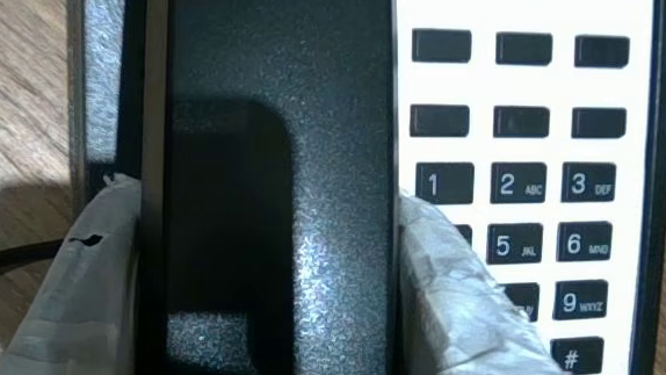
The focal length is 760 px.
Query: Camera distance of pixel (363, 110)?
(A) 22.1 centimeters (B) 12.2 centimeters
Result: (B)
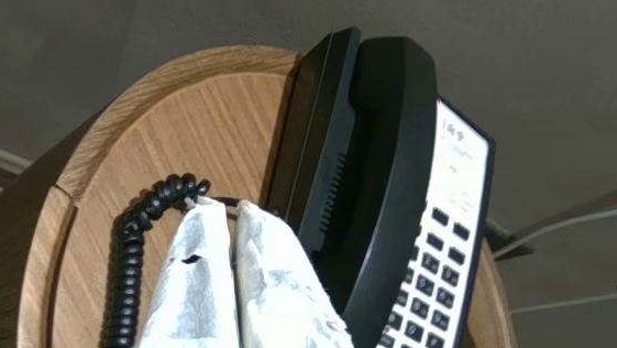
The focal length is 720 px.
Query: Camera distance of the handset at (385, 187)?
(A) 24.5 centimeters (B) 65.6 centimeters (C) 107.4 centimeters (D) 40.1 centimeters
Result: (D)
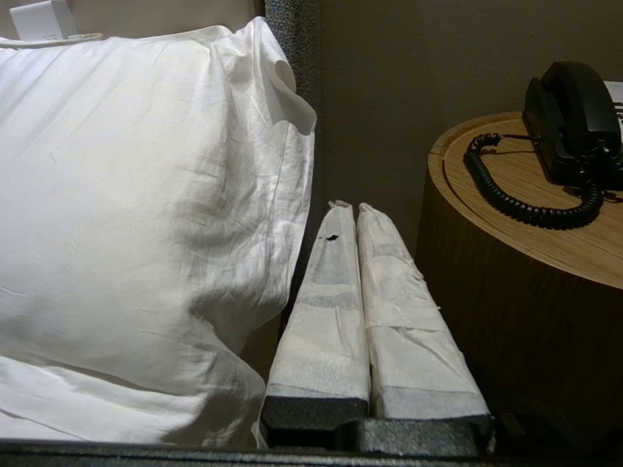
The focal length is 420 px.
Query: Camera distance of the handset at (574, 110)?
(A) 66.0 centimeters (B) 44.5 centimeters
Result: (B)
